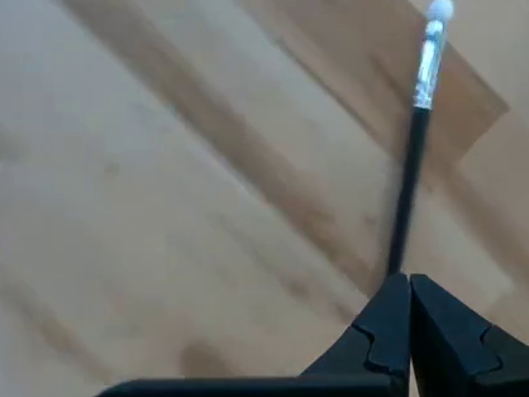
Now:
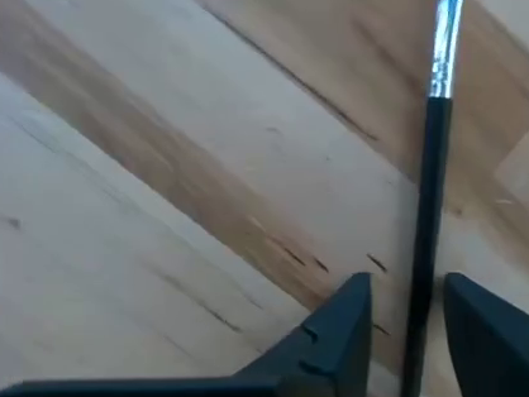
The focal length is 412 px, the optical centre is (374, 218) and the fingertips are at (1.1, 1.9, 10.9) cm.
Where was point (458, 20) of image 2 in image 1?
[438, 60]
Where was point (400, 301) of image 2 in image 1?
[383, 245]
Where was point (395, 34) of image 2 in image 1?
[396, 65]
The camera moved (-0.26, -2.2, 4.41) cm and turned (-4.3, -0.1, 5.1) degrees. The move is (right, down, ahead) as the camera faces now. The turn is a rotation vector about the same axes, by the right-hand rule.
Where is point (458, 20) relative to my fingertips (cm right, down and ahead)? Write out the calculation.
Same point in image 1: (438, 60)
Lens distortion: small
With the camera's turn undone = (438, 60) rotated by (4.3, 0.1, -5.1) degrees = (425, 18)
Parallax in x = 425 - 458 = -33 px
Pixels from centre = 425 - 374 = 51 px
Depth = (focal length × move right - pixels from centre × move ahead) / parallax = (412 × (-0.26) - 51 × 4.41) / (-33) = (-107.12 - 224.91) / (-33) = -332.03 / (-33) = 10.1 cm
Right of the camera = (x - centre x) × depth / focal length = (458 - 374) × 10.1 / 412 = 2.1 cm
Down from the camera = (y - centre y) × depth / focal length = (20 - 218) × 10.1 / 412 = -4.9 cm
From the fingertips = (right, down, depth) - fingertips = (2.1, -4.9, 10.1) - (1.1, 1.9, 10.9) = (1.0, -6.8, -0.8) cm
Is that point where the fingertips would close? no
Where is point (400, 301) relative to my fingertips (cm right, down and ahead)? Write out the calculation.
Same point in image 1: (383, 245)
Lens distortion: small
With the camera's turn undone = (383, 245) rotated by (4.3, 0.1, -5.1) degrees = (385, 213)
Parallax in y = 213 - 301 = -88 px
Pixels from centre = 213 - 218 = -5 px
Depth = (focal length × move down - pixels from centre × move ahead) / parallax = (412 × (-2.2) - (-5) × 4.41) / (-88) = (-906.4 - (-22.05)) / (-88) = -884.35 / (-88) = 10.0 cm
Right of the camera = (x - centre x) × depth / focal length = (400 - 374) × 10.0 / 412 = 0.6 cm
Down from the camera = (y - centre y) × depth / focal length = (301 - 218) × 10.0 / 412 = 2.0 cm
From the fingertips = (right, down, depth) - fingertips = (0.6, 2.0, 10.0) - (1.1, 1.9, 10.9) = (-0.5, 0.1, -0.9) cm
Is that point where the fingertips would close? yes
